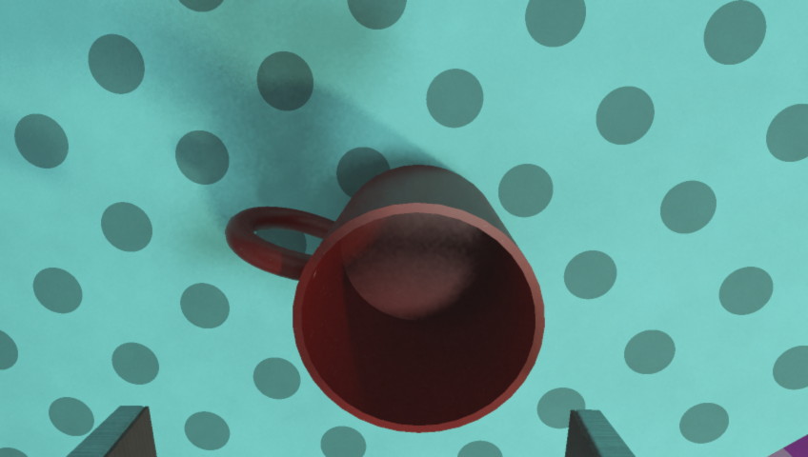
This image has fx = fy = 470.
Distance the end effector must still advance to draw even with the mug? Answer in a sentence.
Answer: For the fingertips to be even with the mug, the arm must advance 0.122 metres.
Left or right: where is the mug relative to the jaws? Answer in a sentence.
Answer: To line up with the mug, the gripper must shift right.
whats the distance to the surface at (68,55) from the gripper fingers
Answer in a sentence.
Answer: The Euclidean distance from the gripper fingertips to the surface at (68,55) is 0.219 metres.
Would moving the gripper 0.06 metres in its pointing direction leave it still before the surface at (665,300)?
Answer: Yes
Please report the left/right offset of the surface at (331,409) from the gripper. Answer in a sentence.
Answer: The lateral shift required before the jaws line up with the surface at (331,409) is 0.030 metres to the left.
How far ahead of the fingertips, along the gripper's axis, is the surface at (331,409)? Answer in a sentence.
Answer: The axial distance from the jaws to the surface at (331,409) is 0.126 metres.
